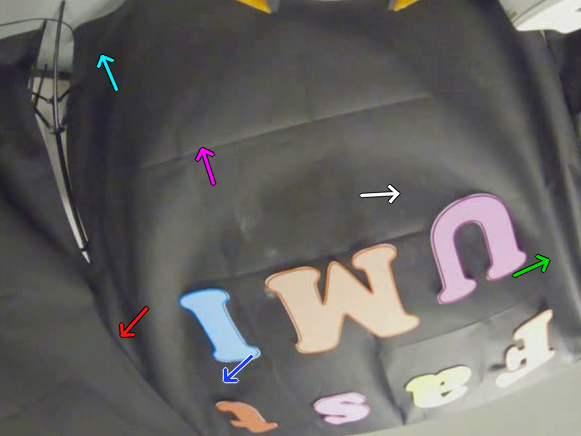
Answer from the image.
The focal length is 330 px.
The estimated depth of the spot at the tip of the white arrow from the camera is 76 cm.
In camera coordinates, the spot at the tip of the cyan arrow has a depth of 75 cm.
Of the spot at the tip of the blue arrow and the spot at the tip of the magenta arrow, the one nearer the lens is the spot at the tip of the magenta arrow.
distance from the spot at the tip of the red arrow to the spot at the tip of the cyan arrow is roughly 100 cm
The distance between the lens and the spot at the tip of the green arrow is 82 cm.
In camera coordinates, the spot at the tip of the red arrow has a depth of 96 cm.
